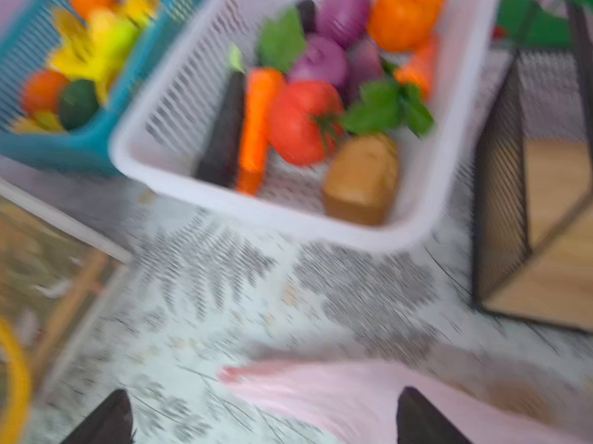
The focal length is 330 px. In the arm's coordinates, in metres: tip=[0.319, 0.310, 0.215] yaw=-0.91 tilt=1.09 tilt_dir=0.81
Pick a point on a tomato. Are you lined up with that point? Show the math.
Tomato: at (306, 132)
Where the gripper would land, going straight down: (328, 439)
Error right in the image: about 0.015 m, ignoring height (the point only appears left of the landing spot because of the viewpoint)
Error up in the image: about 0.211 m
Image right, in the arm's axes = (cos(yaw), sin(yaw)) = (cos(-0.91), sin(-0.91)) = (0.614, -0.790)
Image up, in the arm's axes = (-sin(yaw), cos(yaw)) = (0.790, 0.614)
Move = error right * image right + error up * image up = 0.015 * (0.614, -0.790) + 0.211 * (0.790, 0.614) = (0.176, 0.118) m
New position = tip + move = (0.319, 0.310) + (0.176, 0.118) = (0.495, 0.428) m
Distance to move = sqrt(0.176^2 + 0.118^2) = 0.212 m
Lined up (within 0.02 m)? 0.212 >= 0.02, so no
